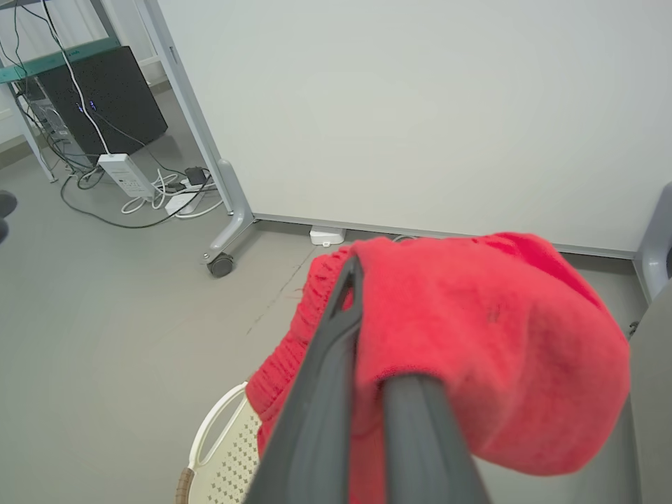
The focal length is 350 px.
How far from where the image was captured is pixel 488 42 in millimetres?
493

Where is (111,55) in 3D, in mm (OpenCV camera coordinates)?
(-1088, -955, 1715)

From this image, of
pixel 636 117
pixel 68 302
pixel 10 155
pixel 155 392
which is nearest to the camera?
pixel 636 117

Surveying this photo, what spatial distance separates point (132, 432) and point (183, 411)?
0.296 ft

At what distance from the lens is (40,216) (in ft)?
4.796

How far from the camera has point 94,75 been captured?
1634 mm

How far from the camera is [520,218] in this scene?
655mm

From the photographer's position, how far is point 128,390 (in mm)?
706

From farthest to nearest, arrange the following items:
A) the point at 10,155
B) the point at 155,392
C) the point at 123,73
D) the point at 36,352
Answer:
1. the point at 10,155
2. the point at 123,73
3. the point at 36,352
4. the point at 155,392

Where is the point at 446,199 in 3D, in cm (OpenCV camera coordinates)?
(23.2, -11.1, 70.0)

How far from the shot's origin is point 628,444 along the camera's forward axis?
1.430ft

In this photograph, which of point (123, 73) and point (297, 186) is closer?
point (297, 186)

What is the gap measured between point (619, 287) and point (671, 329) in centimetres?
39.0

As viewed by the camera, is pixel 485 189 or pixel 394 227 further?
pixel 394 227

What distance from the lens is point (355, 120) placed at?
26.45 inches

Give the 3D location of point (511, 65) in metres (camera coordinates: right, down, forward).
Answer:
(0.271, -0.291, 0.498)

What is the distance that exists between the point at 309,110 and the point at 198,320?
1.736 ft

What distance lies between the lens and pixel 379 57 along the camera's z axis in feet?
1.894

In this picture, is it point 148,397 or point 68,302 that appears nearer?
point 148,397

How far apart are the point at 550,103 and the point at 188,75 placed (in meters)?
0.734

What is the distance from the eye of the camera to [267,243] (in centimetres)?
99.1

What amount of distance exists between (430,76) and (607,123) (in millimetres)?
293

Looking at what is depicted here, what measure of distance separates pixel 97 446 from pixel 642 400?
0.831 metres
